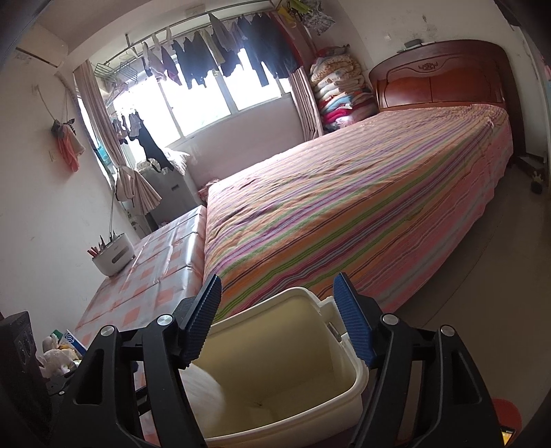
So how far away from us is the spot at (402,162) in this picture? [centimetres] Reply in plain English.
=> It's 50.8 cm away.
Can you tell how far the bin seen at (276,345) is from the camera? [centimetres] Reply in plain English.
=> That's 27.1 cm.
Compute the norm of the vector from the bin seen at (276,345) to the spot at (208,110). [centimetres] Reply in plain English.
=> About 288.8 cm, straight-line.
